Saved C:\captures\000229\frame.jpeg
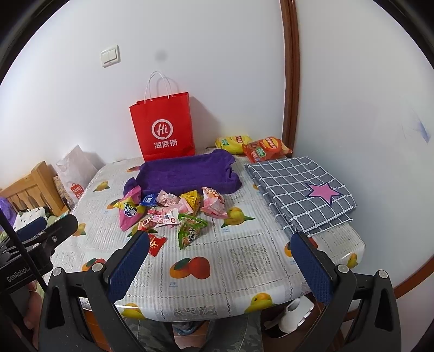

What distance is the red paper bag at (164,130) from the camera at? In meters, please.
Around 0.600 m

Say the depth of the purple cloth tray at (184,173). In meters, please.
Around 0.599 m

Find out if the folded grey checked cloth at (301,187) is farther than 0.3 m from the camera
Yes

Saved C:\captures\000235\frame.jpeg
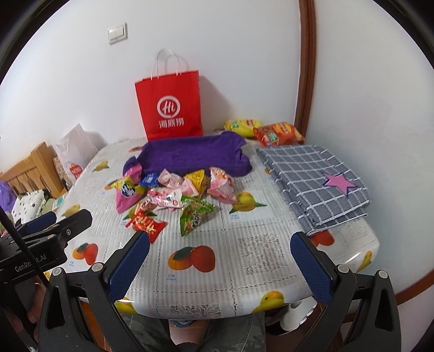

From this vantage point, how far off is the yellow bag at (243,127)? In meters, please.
Around 0.643 m

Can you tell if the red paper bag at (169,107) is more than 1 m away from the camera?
No

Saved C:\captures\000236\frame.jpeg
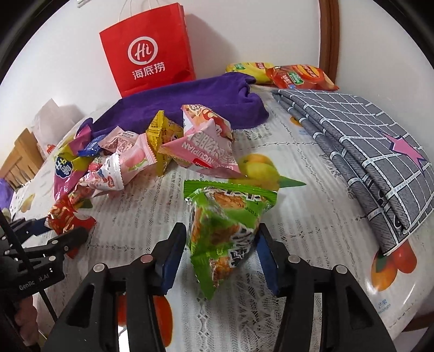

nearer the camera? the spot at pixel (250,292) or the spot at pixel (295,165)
The spot at pixel (250,292)

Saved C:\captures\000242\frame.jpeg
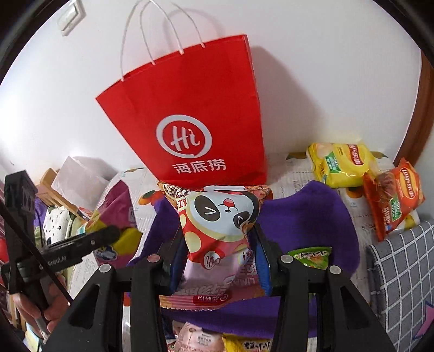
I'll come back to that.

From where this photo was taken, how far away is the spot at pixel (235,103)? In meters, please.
Around 0.186 m

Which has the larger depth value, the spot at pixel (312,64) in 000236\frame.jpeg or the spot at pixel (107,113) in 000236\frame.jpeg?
The spot at pixel (312,64) in 000236\frame.jpeg

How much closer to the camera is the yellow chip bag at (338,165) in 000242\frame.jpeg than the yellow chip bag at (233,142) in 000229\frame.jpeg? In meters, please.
0.452 m

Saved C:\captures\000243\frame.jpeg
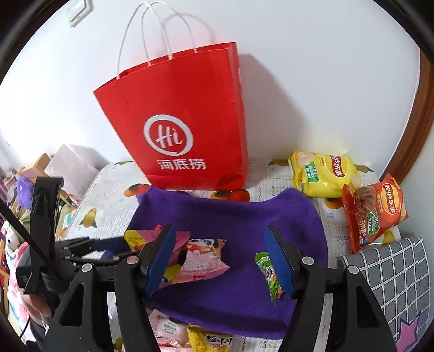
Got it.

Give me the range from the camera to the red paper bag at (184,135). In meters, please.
Around 0.243 m

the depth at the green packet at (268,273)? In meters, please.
Around 0.195 m

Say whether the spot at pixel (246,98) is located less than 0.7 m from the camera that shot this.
Yes

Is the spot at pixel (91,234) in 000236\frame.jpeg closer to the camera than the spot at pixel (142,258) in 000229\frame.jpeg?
No

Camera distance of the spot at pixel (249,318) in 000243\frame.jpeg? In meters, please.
Around 0.184 m

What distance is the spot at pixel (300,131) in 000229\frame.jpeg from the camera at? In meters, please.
Around 0.724 m

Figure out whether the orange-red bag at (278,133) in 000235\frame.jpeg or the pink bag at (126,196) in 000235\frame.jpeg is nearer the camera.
The pink bag

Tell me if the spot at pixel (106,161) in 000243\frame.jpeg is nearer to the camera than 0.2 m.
No

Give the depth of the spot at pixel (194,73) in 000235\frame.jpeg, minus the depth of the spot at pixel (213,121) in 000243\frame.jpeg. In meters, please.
0.253 m

